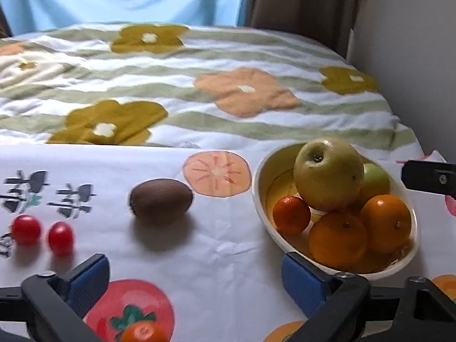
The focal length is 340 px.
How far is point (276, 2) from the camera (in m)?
1.324
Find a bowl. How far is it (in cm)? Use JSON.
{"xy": [274, 174], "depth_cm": 38.8}
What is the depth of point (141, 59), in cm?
103.6
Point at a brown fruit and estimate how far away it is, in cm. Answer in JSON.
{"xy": [162, 201], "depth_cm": 33.1}
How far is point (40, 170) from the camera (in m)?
0.391
